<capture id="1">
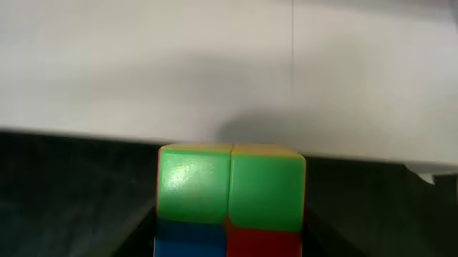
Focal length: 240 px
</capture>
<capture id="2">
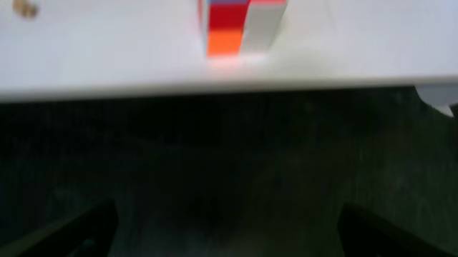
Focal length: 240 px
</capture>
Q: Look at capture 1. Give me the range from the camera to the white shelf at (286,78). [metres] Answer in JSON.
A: {"result_m": 0.203}
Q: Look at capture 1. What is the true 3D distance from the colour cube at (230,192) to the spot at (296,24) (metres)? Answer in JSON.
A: {"result_m": 0.193}
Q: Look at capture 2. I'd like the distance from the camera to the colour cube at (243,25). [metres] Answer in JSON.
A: {"result_m": 0.165}
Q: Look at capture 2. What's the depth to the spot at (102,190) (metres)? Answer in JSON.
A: {"result_m": 0.225}
